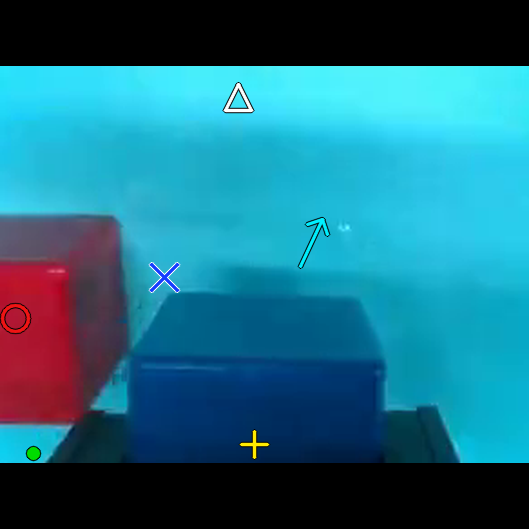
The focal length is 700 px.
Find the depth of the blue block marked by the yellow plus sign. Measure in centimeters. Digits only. 12.3
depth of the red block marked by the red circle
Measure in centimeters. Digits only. 19.2
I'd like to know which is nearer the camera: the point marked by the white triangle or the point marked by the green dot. point marked by the white triangle
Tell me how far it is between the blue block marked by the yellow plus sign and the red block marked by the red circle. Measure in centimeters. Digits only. 9.5
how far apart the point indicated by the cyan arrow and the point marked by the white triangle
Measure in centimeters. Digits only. 4.8
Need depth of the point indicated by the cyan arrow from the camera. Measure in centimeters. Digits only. 23.0
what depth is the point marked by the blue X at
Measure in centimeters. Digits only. 24.1
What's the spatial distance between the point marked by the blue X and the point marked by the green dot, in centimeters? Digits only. 8.7
